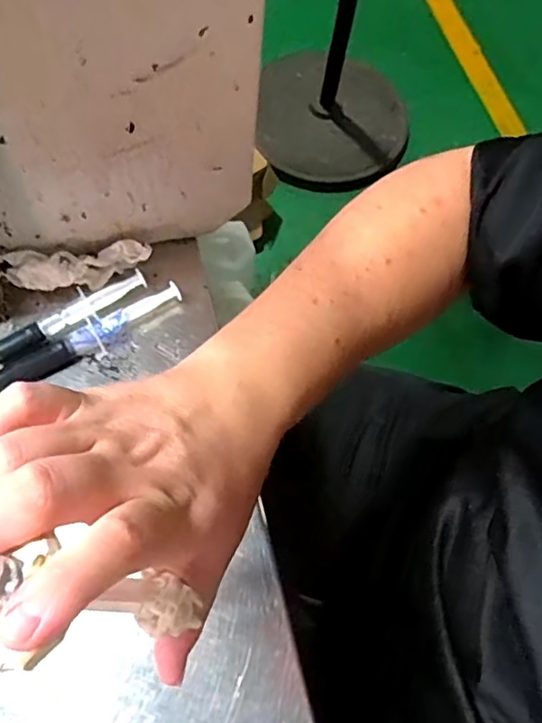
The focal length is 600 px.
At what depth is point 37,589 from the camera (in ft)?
0.545

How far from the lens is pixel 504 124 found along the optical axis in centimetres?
216.1

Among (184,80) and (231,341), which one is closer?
(231,341)

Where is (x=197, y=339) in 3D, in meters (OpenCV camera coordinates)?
(-0.056, -0.016, 0.450)

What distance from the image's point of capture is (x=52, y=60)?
31.2cm

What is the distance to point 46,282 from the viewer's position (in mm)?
442

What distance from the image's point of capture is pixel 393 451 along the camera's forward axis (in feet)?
1.957

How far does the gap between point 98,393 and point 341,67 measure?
5.748 ft

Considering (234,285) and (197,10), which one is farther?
(234,285)

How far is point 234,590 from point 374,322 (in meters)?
0.200

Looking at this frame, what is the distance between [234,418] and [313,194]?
1.331 metres

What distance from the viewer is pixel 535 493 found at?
322 millimetres

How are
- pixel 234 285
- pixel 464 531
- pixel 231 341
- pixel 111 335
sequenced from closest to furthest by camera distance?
pixel 231 341 → pixel 464 531 → pixel 111 335 → pixel 234 285

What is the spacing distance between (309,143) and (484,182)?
1.268 m

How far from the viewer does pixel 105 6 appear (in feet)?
0.959

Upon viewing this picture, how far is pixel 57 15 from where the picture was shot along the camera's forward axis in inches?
11.46

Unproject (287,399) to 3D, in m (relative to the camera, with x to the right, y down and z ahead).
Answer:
(0.007, 0.018, 0.280)

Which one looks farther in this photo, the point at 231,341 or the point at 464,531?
the point at 464,531

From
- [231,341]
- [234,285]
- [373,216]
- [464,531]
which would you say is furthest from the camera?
[234,285]

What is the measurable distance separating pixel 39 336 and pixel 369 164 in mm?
1273

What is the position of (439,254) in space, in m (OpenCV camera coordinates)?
(0.090, -0.057, 0.327)

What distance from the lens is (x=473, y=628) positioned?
36.0cm

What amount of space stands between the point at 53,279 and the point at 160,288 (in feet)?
0.260
